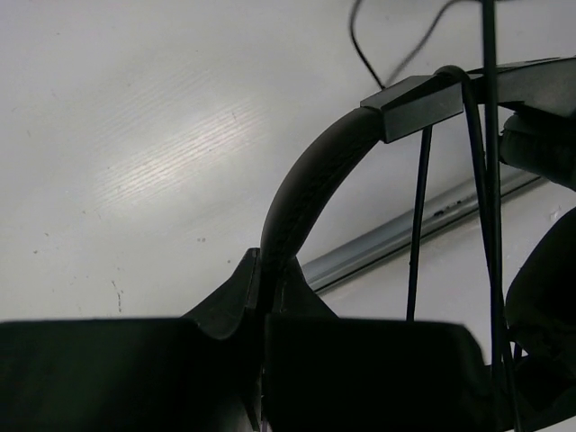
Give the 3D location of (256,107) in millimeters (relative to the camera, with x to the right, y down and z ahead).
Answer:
(-34, -118, 372)

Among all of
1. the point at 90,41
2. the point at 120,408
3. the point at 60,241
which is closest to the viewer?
the point at 120,408

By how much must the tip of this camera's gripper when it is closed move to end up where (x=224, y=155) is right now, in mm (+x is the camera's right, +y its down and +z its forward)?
(-62, -86, 233)

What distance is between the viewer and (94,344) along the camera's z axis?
3.3cm

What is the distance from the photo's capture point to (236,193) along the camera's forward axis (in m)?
0.39

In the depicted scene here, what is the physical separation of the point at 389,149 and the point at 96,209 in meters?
0.33

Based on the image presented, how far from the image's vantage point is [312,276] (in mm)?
419

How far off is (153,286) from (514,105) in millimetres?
397

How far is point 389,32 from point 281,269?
1.107 feet

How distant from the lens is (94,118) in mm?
367

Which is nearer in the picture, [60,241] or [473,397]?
[473,397]

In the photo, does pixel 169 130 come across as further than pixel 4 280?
No

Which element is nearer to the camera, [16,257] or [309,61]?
[309,61]

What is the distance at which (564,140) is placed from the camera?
11.5 cm

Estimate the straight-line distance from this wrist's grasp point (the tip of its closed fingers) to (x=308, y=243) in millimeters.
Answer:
262

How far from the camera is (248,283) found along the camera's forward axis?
0.346ft

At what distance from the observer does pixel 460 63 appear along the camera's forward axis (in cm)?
36.9

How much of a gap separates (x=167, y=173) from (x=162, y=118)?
0.06 m

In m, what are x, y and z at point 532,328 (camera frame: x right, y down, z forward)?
(0.108, 0.049, 0.155)

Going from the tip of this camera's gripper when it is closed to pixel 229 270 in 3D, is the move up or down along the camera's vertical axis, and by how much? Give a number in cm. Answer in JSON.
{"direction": "down", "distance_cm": 4.3}

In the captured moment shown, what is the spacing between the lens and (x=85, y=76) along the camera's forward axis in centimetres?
35.7

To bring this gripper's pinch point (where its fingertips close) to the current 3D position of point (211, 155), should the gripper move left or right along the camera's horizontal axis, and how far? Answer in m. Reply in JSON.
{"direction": "left", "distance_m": 0.076}

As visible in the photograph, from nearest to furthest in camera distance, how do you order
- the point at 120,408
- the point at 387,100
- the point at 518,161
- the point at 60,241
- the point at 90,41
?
the point at 120,408 < the point at 387,100 < the point at 518,161 < the point at 90,41 < the point at 60,241

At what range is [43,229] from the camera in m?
0.39

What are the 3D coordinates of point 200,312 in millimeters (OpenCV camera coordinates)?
(-21, 22, 83)

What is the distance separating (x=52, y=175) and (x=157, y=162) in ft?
0.38

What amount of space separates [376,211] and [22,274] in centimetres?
41.4
